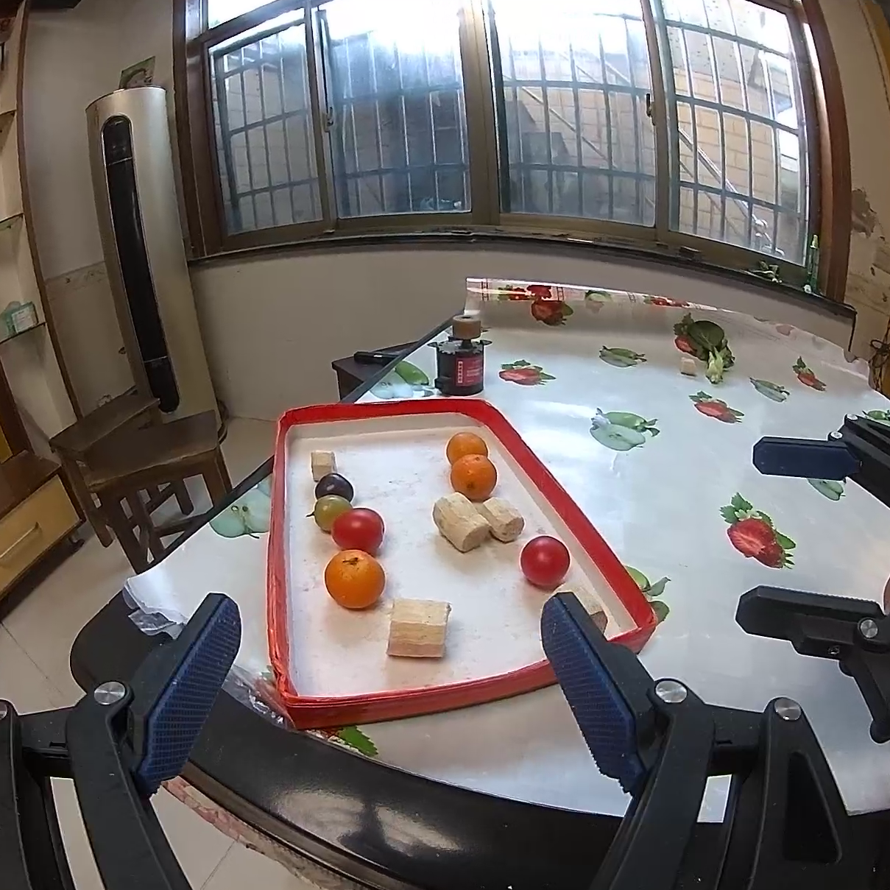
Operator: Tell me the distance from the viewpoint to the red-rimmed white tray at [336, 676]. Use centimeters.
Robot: Roughly 22.3 centimeters
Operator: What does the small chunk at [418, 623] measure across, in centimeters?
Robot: Roughly 2.8 centimeters
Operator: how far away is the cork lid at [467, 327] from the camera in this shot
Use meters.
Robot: Roughly 0.497 meters
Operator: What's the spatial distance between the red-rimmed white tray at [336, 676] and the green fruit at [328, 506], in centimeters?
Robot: Roughly 12.4 centimeters
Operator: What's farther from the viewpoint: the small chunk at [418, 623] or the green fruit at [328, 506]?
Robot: The green fruit
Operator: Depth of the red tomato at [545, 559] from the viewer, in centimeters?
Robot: Roughly 26.2 centimeters
